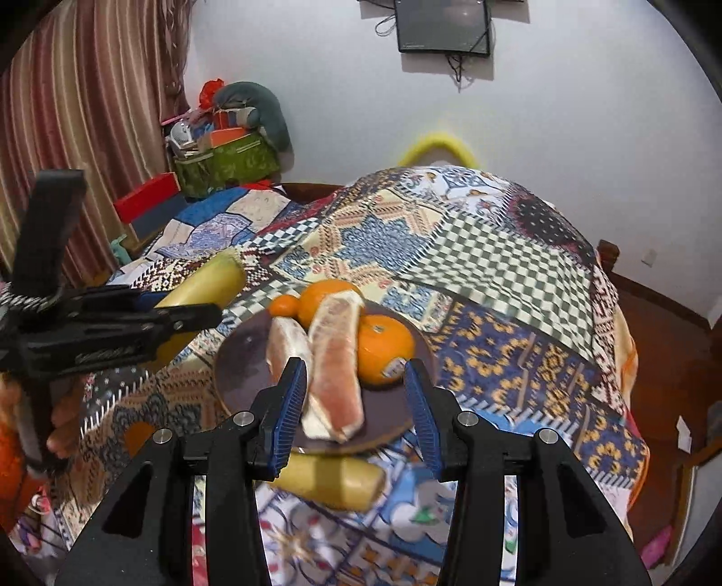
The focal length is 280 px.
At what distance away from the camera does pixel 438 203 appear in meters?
0.430

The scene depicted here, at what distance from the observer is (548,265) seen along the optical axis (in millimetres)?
328

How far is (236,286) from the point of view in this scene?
0.198 m

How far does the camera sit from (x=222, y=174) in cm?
127.8

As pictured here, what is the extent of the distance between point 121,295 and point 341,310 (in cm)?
17.5

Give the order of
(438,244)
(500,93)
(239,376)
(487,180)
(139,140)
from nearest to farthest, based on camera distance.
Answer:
(239,376) → (438,244) → (487,180) → (500,93) → (139,140)

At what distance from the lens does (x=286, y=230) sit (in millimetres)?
480

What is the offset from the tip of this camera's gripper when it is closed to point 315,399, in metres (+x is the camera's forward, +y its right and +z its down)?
(0.061, -0.028, 0.035)

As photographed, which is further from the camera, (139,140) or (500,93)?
(139,140)

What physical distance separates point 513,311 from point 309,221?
370 mm

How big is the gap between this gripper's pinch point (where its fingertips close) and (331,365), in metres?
0.069

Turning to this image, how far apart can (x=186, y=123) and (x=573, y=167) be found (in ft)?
7.206

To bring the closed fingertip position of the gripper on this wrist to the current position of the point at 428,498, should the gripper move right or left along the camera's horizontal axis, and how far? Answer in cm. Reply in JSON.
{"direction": "right", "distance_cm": 4.9}

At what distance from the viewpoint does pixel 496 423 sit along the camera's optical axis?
18.2cm

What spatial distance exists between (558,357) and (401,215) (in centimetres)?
31.5

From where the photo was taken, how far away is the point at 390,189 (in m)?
0.445

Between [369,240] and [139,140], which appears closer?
[369,240]

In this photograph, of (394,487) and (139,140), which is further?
(139,140)

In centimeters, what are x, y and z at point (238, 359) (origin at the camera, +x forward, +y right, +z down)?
(23.4, -10.4, 5.5)

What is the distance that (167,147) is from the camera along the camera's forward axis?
1331 mm

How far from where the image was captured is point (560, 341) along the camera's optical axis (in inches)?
9.41

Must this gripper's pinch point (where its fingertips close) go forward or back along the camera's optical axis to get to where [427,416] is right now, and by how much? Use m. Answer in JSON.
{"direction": "back", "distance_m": 0.049}

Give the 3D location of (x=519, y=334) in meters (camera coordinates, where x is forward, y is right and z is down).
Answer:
(0.253, 0.173, 0.036)

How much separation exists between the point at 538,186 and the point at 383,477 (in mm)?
1355

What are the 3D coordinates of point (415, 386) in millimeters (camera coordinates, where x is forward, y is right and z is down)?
(98, 23, 32)

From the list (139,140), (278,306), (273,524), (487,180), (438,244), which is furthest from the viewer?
(139,140)

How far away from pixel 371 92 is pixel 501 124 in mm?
629
